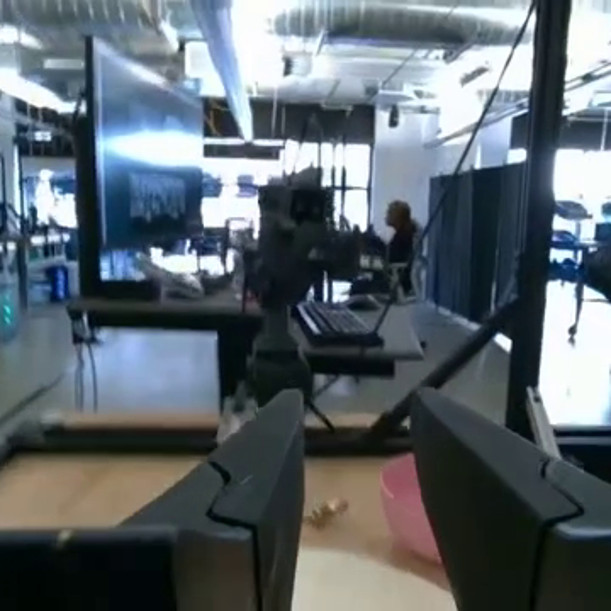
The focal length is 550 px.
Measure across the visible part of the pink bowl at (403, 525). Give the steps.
True span ≈ 10.4 cm
Edges: (392, 460), (416, 552)
Apparent span = sqrt((416 - 392)^2 + (552 - 460)^2) = 95 px
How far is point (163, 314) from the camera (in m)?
1.189
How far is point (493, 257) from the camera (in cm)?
466.3
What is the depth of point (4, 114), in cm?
508.1
